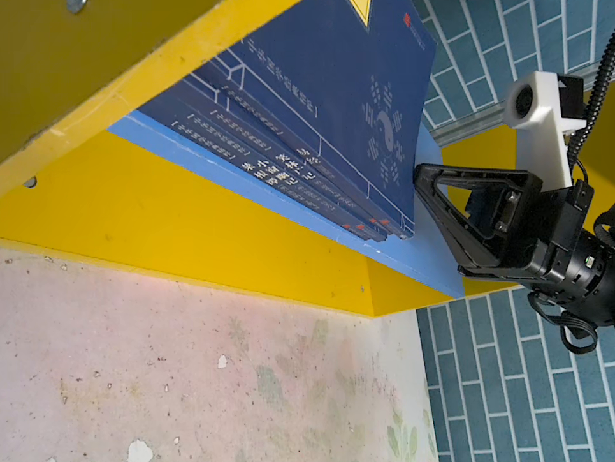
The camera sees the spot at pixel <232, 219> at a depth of 40.7 centimeters.
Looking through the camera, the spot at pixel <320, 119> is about 19.8 centimeters away.
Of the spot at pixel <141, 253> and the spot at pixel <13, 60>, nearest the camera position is the spot at pixel <13, 60>.
